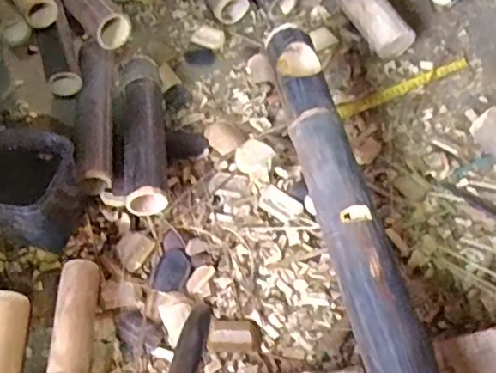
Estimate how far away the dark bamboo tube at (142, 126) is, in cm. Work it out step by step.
Endpoints: (142, 55), (146, 216)
Real size ≈ 23.2 cm
Size in the image = √((146 − 142)² + (216 − 55)²) = 161 px
Focal length ≈ 580 px
Depth = focal length × real size / size in the image = 580 × 23.2 / 161 = 83.6 cm
